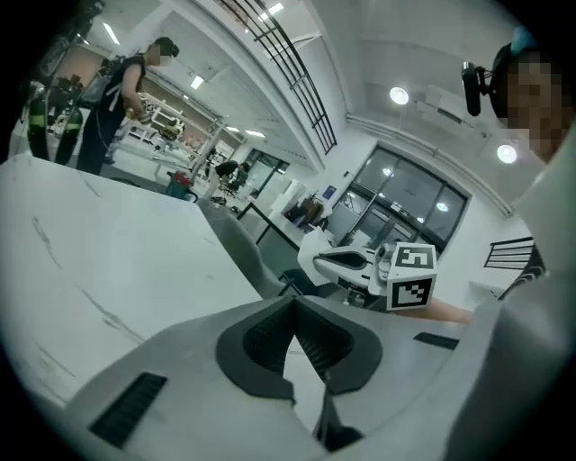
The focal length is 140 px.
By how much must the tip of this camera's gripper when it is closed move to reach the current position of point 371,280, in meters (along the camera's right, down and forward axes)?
(0.113, 0.023, 0.072)

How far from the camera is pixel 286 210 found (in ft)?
14.433

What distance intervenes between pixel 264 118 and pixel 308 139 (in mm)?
1425

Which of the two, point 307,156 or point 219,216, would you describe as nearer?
point 219,216

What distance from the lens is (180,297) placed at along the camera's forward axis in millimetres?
174

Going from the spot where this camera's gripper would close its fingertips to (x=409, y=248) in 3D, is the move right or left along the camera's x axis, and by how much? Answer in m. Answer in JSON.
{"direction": "right", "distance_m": 0.175}

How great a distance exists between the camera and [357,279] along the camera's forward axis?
19.0cm

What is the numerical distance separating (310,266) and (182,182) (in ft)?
6.968

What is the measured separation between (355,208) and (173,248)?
14.614 feet

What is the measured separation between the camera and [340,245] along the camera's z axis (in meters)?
4.040

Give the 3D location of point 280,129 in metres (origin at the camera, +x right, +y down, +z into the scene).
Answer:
(-0.309, -2.894, 3.387)

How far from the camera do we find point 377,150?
3866 millimetres

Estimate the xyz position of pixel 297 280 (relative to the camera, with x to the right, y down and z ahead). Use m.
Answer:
(0.059, 0.467, 1.210)

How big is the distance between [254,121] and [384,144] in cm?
428.7

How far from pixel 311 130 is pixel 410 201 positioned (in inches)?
137.49

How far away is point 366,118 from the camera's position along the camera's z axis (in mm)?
3414

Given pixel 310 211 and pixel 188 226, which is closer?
pixel 188 226

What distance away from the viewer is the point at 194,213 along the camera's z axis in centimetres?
42.8

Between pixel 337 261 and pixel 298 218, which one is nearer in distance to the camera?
pixel 337 261

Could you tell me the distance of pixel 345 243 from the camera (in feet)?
13.103

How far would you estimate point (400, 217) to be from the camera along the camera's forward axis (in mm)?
3303

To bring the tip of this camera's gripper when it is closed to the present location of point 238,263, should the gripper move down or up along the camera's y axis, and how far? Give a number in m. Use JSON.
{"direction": "down", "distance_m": 0.084}

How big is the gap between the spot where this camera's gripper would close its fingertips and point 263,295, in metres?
0.553

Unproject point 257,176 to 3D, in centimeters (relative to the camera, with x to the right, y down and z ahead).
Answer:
(-139.9, -227.2, 543.3)

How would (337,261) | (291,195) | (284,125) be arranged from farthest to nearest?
(291,195) > (284,125) > (337,261)

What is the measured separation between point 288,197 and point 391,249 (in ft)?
14.164

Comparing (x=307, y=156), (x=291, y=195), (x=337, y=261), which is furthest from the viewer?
(x=291, y=195)
